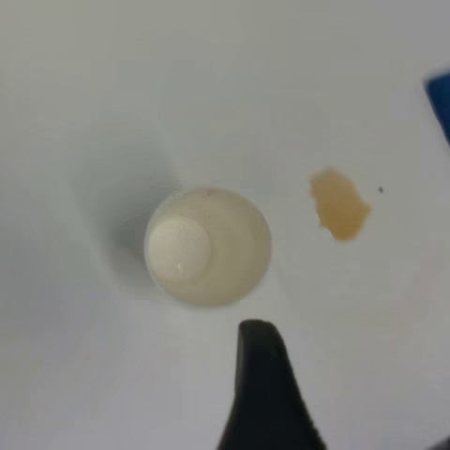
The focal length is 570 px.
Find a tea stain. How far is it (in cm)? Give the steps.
Location: (342, 211)
Edge pixels: (314, 174), (358, 232)
Span in the image = sqrt((358 - 314)^2 + (232 - 174)^2) = 73 px
Real span: about 6.8 cm
Distance from the camera = focal length * real span / span in the image = 570 * 6.8 / 73 = 53.1 cm
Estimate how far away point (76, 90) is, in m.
0.511
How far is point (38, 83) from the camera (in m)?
0.506
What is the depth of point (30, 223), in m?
0.494
